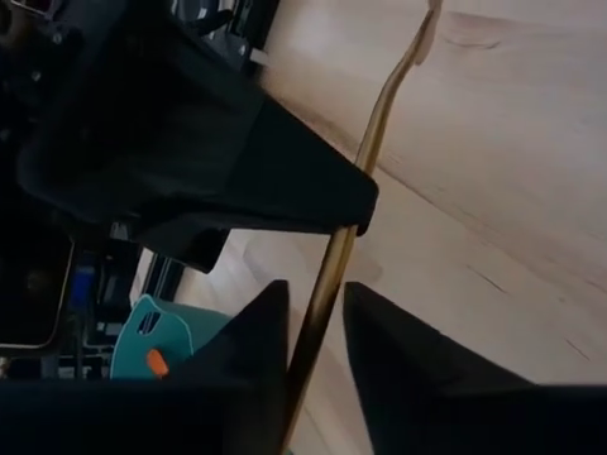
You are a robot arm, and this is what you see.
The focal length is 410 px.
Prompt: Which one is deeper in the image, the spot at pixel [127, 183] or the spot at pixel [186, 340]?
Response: spot at pixel [186, 340]

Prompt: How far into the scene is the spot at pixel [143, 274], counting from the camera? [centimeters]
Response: 63.1

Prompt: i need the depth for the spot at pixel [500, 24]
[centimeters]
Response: 20.1

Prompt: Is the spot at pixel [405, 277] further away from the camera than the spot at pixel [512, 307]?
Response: Yes.

